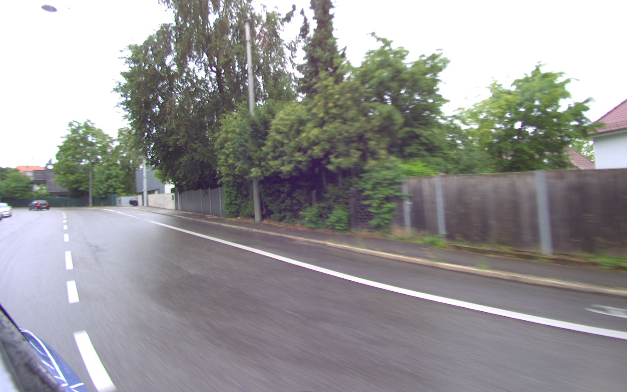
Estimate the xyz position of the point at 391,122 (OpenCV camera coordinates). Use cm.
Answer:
(264, -225, 1038)

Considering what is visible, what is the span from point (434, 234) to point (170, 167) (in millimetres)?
17058

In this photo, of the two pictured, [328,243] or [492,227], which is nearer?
[492,227]

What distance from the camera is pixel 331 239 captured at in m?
10.1

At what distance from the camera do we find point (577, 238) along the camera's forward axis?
676 cm

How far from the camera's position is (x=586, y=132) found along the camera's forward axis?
1514cm

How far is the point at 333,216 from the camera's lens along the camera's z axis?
11.9m

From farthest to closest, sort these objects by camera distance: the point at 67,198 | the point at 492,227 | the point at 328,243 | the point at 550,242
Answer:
1. the point at 67,198
2. the point at 328,243
3. the point at 492,227
4. the point at 550,242

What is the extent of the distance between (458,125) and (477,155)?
1929 mm

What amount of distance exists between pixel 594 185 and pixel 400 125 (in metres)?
4.92

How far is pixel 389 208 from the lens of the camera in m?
9.80

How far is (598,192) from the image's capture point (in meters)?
6.53

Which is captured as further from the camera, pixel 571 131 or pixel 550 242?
pixel 571 131

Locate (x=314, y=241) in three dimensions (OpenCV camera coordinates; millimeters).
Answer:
(198, 1411, 10132)

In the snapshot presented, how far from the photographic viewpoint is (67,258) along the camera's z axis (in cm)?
848

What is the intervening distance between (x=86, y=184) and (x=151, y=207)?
26.5 metres

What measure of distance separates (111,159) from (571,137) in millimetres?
63441

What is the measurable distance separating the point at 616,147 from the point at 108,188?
199ft

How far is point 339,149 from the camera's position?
34.5 ft

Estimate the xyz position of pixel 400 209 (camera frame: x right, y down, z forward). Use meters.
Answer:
(2.76, 0.44, 9.80)

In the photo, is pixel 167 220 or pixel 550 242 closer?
pixel 550 242

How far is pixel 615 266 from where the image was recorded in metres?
6.09

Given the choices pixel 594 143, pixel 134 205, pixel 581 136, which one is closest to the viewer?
pixel 581 136
